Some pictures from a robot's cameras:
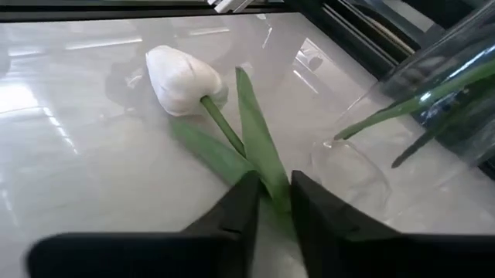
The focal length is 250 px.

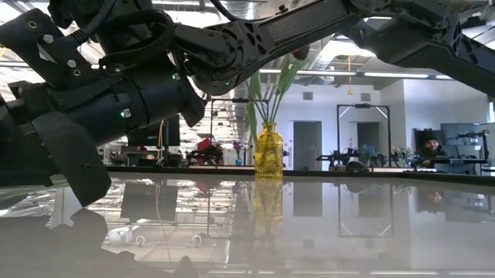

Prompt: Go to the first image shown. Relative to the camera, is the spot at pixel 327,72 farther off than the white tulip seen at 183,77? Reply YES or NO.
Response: YES

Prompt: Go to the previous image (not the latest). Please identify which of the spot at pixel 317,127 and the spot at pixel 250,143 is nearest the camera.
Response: spot at pixel 250,143

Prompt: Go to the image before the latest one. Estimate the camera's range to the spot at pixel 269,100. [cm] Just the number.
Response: 16.5

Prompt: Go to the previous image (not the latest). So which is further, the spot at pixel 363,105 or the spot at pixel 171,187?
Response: spot at pixel 363,105

